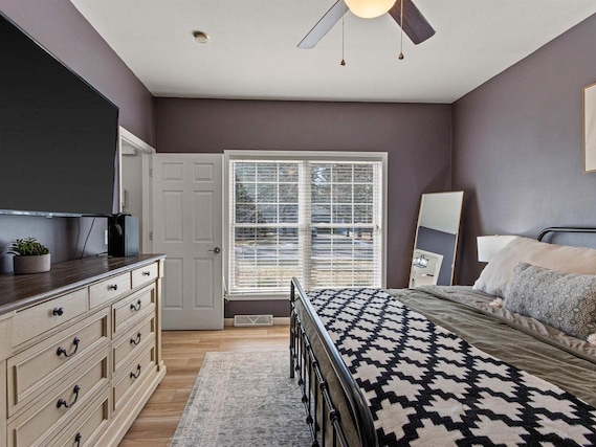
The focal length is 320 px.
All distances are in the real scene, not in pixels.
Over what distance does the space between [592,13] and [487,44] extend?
622 mm

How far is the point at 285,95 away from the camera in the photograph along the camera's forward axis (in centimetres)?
373

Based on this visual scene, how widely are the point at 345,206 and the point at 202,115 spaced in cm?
205

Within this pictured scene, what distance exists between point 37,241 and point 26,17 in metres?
1.19

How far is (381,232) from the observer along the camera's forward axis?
4032 mm

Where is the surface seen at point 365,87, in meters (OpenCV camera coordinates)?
(0.72, -1.49, 3.54)

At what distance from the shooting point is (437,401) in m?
0.97

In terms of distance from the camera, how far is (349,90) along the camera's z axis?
3620 mm

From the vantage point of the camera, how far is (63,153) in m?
1.69

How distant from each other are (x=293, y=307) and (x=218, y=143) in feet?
7.56

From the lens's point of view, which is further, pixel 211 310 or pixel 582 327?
pixel 211 310

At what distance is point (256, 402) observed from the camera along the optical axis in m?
2.21

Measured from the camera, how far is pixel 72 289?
1332mm

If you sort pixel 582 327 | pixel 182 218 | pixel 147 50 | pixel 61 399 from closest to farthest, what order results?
pixel 61 399 → pixel 582 327 → pixel 147 50 → pixel 182 218

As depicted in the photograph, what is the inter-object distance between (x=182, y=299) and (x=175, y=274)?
0.99 feet

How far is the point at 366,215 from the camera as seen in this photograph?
13.4 feet

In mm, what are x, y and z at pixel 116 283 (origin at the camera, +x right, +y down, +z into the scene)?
(-1012, 333, 1741)

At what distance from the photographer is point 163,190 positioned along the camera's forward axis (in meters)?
3.61

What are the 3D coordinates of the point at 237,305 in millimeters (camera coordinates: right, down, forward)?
(-740, 988, 3841)

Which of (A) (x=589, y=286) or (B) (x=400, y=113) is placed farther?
(B) (x=400, y=113)

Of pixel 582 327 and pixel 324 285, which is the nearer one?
pixel 582 327

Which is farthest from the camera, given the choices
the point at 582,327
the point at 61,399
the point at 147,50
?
the point at 147,50

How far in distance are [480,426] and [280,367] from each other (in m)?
2.09
